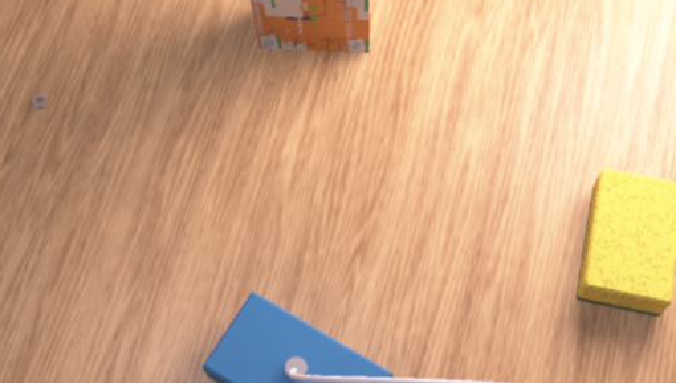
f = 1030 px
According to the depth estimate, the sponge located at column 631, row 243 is 70 cm from the camera.
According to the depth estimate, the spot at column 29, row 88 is 80 cm from the camera.
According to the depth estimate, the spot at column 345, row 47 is 80 cm from the camera.
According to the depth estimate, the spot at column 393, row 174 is 76 cm from the camera.
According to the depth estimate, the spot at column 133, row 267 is 74 cm from the camera.
